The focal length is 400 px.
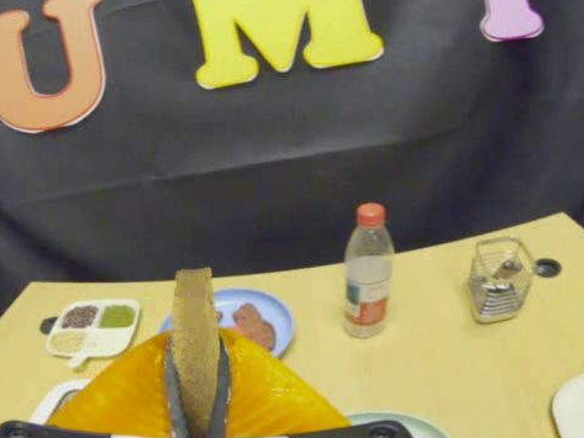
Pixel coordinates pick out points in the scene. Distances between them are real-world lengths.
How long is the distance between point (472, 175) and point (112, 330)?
0.784 metres

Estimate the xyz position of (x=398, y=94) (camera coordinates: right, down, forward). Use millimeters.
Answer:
(213, -262, 712)

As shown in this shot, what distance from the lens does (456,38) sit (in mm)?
657

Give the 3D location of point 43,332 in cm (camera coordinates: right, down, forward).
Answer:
(-43.3, 26.2, 60.1)

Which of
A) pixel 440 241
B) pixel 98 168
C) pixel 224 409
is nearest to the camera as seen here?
pixel 224 409

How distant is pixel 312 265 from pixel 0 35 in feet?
2.918

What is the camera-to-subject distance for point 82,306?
0.650 meters

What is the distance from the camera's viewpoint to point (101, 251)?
82.6cm

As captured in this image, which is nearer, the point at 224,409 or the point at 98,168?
the point at 224,409

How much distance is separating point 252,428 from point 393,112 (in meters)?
0.734

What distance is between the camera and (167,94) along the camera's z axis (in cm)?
68.3

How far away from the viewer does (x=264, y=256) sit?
0.861 metres

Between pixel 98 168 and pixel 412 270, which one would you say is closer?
pixel 412 270

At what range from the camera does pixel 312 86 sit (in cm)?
70.1

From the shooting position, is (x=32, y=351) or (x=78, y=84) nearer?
(x=32, y=351)

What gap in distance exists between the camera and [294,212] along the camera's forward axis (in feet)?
2.673

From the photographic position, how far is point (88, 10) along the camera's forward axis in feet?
1.906

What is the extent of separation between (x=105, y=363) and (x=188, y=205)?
0.399 metres

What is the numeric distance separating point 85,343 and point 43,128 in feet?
1.644

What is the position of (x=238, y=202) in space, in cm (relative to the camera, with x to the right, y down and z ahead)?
(-10.6, -3.6, 79.5)

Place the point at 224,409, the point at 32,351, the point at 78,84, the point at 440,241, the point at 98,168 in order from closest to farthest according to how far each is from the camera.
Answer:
1. the point at 224,409
2. the point at 32,351
3. the point at 78,84
4. the point at 98,168
5. the point at 440,241

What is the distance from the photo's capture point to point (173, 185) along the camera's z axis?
767 millimetres

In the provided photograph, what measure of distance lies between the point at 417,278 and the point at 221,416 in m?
0.614
